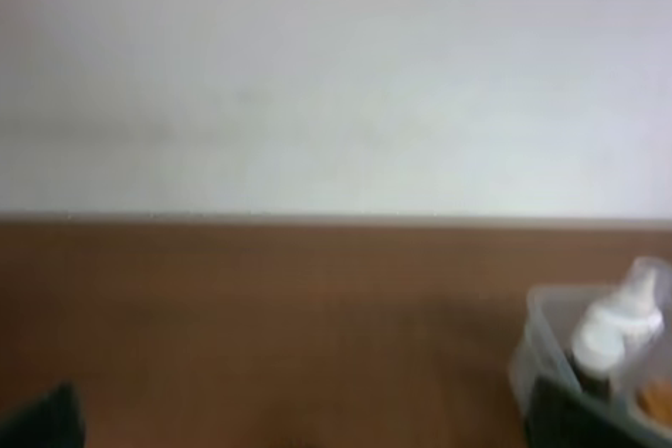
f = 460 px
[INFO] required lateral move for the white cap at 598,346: right
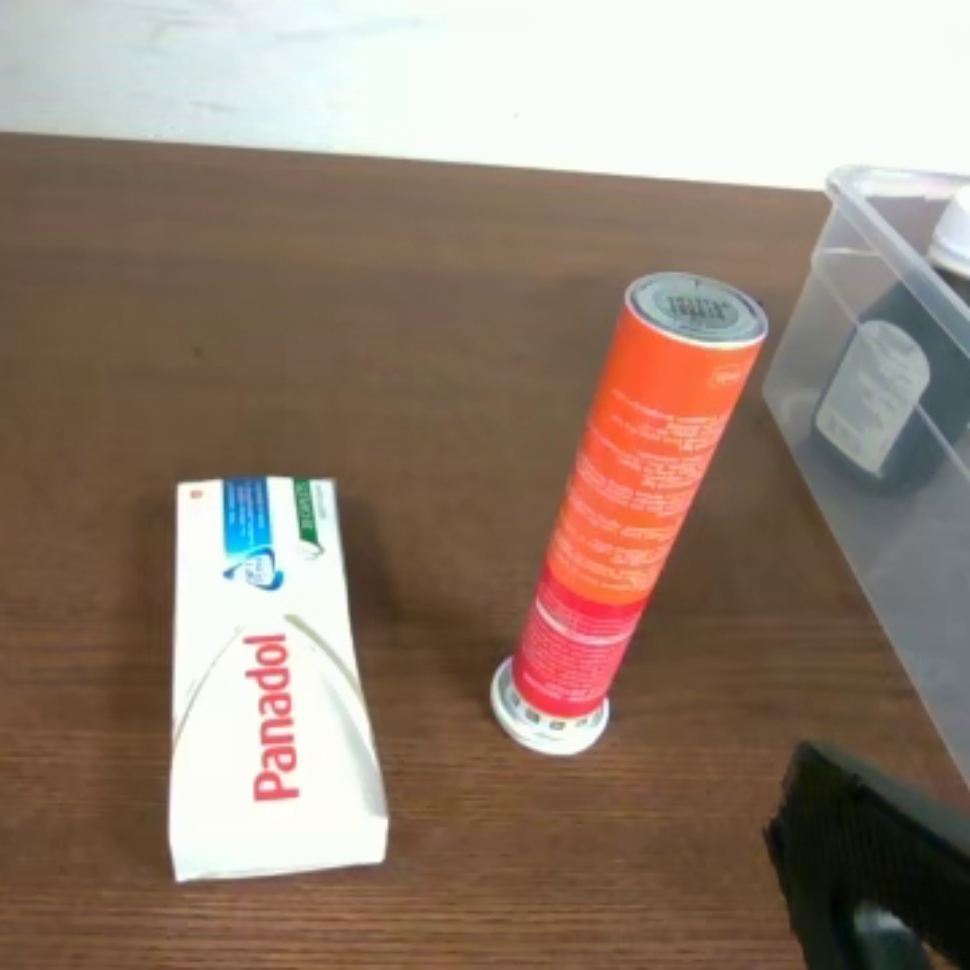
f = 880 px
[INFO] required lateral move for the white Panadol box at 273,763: left
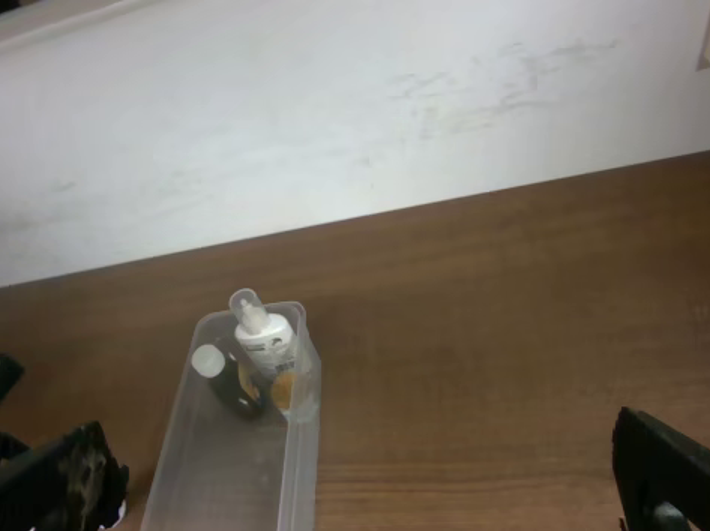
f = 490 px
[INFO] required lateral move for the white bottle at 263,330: left
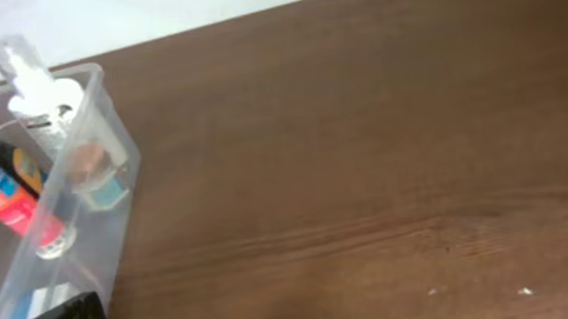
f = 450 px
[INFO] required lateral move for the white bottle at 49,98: left
